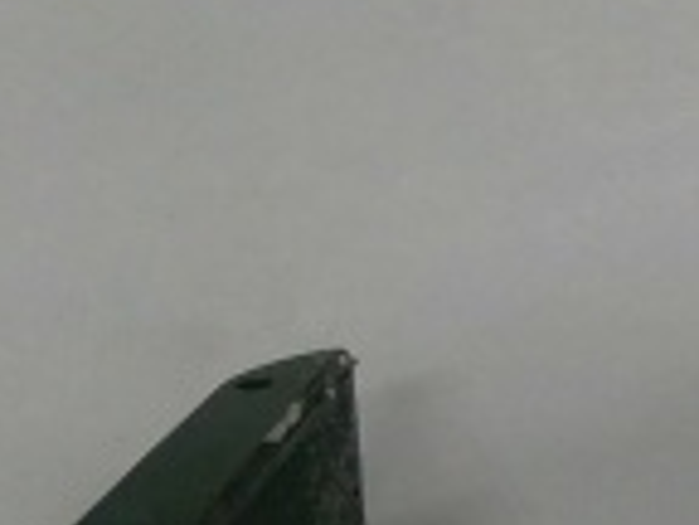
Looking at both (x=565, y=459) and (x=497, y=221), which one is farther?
(x=497, y=221)

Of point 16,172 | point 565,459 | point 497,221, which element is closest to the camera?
point 565,459

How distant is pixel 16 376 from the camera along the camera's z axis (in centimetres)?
14.1

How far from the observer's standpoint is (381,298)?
132 mm

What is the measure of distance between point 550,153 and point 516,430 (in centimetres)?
4.0

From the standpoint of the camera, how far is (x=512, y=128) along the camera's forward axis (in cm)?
14.2

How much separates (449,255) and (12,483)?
0.06 metres

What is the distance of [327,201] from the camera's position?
0.14m

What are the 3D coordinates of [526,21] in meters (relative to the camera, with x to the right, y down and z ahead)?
(0.025, -0.034, 0.153)

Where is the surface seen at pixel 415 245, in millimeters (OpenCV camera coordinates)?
(9, -2, 136)

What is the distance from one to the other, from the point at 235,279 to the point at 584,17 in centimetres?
6.1

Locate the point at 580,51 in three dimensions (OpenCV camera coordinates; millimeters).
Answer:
(32, -30, 147)

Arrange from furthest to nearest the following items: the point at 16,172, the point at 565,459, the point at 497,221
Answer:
the point at 16,172
the point at 497,221
the point at 565,459

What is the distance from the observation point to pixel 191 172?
0.15 metres

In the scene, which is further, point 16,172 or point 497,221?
point 16,172

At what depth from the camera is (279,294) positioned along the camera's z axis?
0.14 m

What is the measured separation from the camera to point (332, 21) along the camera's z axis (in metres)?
0.16

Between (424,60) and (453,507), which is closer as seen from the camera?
(453,507)

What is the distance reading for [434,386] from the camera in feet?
0.41

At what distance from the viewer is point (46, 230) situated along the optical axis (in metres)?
0.15

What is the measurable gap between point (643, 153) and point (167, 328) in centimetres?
6.3

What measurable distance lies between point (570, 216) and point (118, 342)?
2.26 inches
